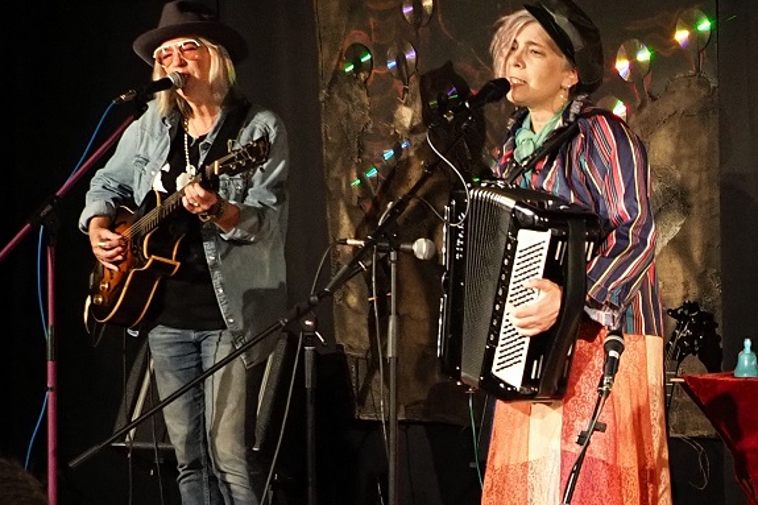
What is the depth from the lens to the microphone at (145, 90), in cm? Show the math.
Edges: (113, 104), (185, 75)
Real span across the view: about 24.1 cm
Span in the image = sqrt((185 - 113)^2 + (104 - 75)^2) = 78 px
Focal length: about 1630 px
Depth = focal length * real span / span in the image = 1630 * 24.1 / 78 = 503.6 cm
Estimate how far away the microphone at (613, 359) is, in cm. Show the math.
Edges: (615, 331), (608, 393)
Real span across the view: about 15.2 cm
Span in the image = sqrt((615 - 608)^2 + (393 - 331)^2) = 62 px
Depth = focal length * real span / span in the image = 1630 * 15.2 / 62 = 399.6 cm
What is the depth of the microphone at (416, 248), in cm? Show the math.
Edges: (343, 244), (435, 244)
Real span across the view: about 22.4 cm
Span in the image = 435 - 343 = 92 px
Depth = focal length * real span / span in the image = 1630 * 22.4 / 92 = 396.9 cm
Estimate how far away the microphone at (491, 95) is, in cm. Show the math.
Edges: (469, 104), (509, 82)
Real span across the view: about 13.6 cm
Span in the image = sqrt((509 - 469)^2 + (104 - 82)^2) = 46 px
Depth = focal length * real span / span in the image = 1630 * 13.6 / 46 = 481.9 cm
